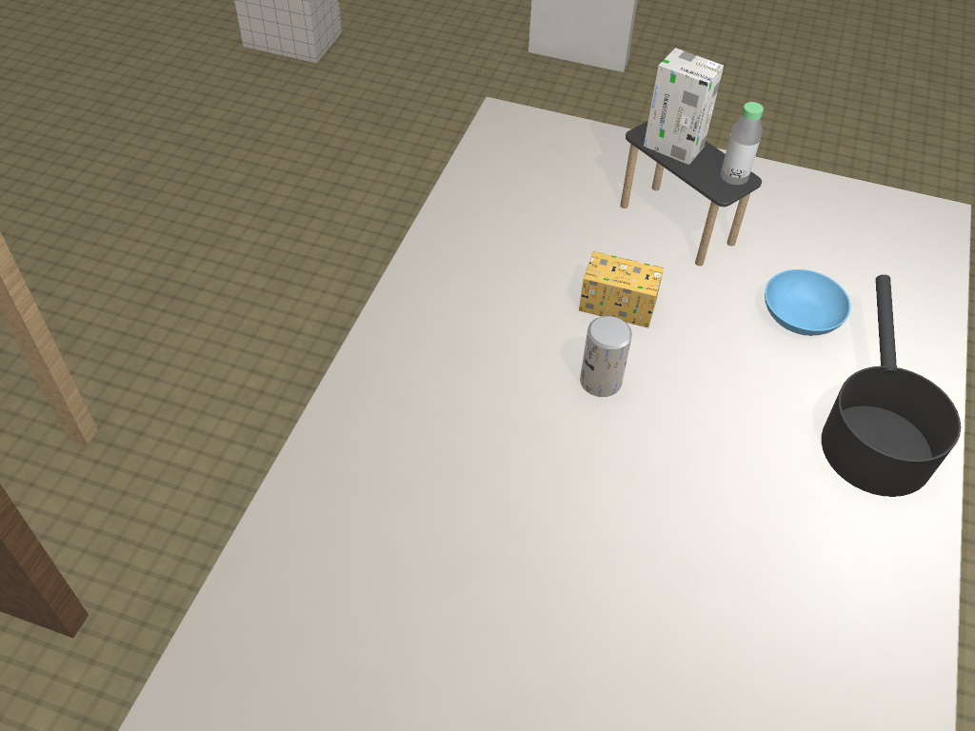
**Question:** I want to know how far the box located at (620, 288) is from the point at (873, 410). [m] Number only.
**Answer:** 0.43

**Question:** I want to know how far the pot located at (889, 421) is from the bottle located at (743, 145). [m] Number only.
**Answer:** 0.49

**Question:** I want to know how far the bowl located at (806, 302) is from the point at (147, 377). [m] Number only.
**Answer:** 1.54

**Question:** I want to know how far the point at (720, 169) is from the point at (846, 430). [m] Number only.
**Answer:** 0.51

